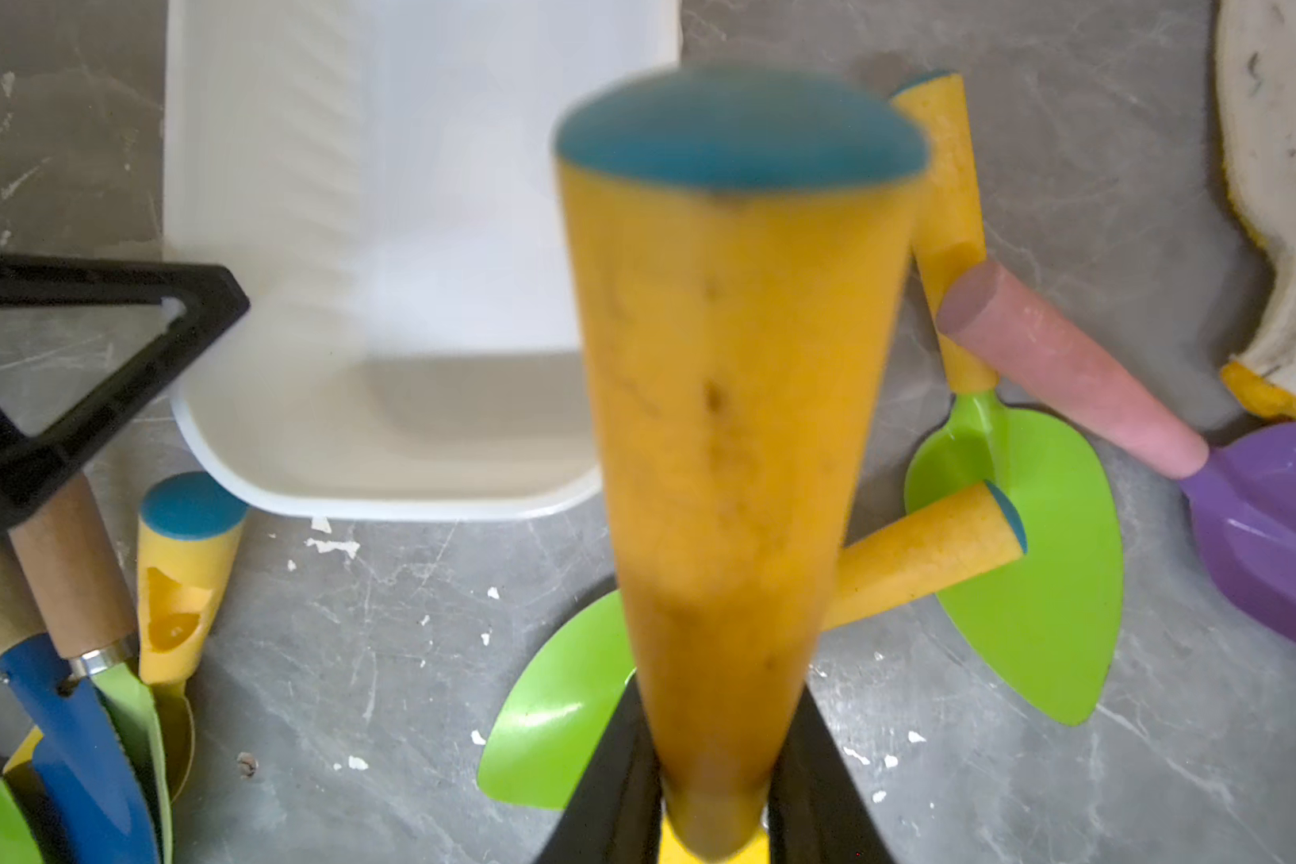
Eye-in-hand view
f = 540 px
If this photo were mirrored by mistake, on which side of the pink handle near (999, 319) would the yellow handle near (190, 514) appear, right or left?
[A] right
[B] left
Answer: A
If this shot were displayed unmirrored, unlike a selfie preview, is the yellow handle near (190, 514) on the left or right of the pink handle near (999, 319)?
[A] left
[B] right
Answer: A
If you read the image row by row starting at the top edge, which of the yellow handle near (190, 514) or the pink handle near (999, 319) comes up first?
[A] the yellow handle
[B] the pink handle
Answer: B
